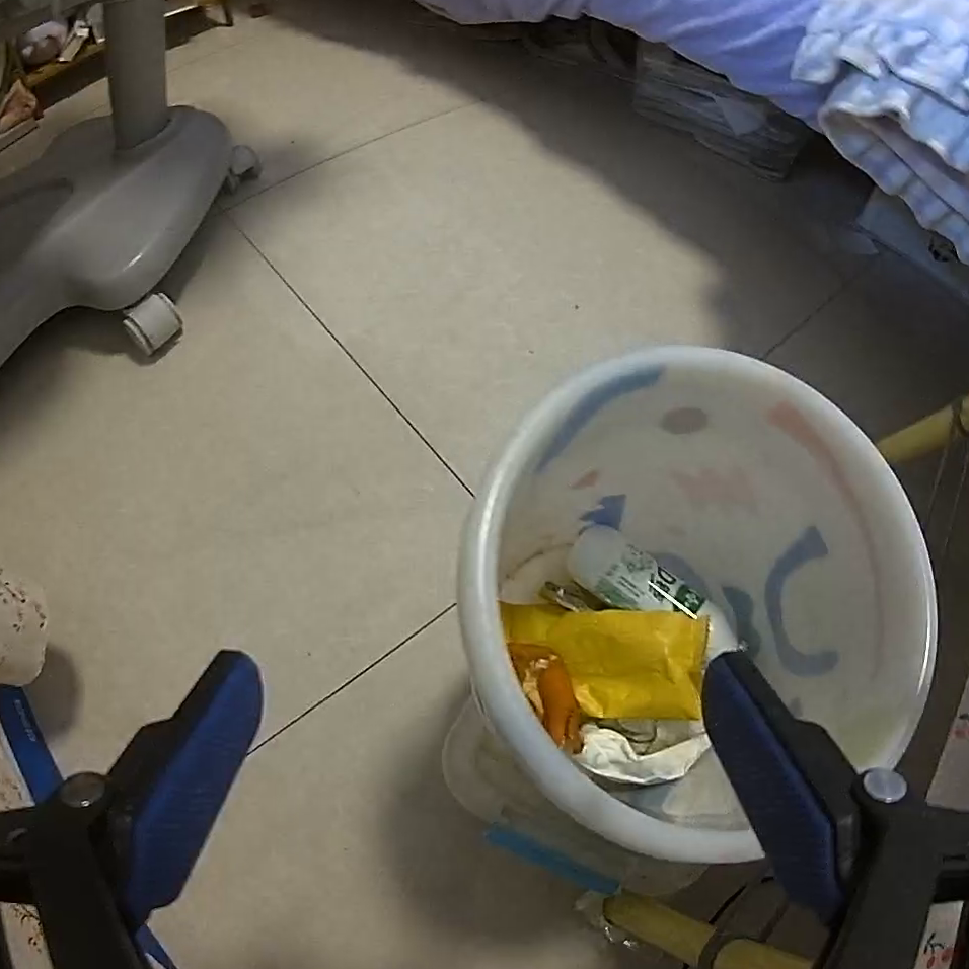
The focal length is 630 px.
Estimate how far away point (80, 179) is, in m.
0.583
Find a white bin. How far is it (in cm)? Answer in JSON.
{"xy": [722, 467], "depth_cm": 28.1}
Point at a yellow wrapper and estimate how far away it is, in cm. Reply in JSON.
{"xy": [632, 664], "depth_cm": 29.6}
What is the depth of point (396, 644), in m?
0.481
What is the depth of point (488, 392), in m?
0.586
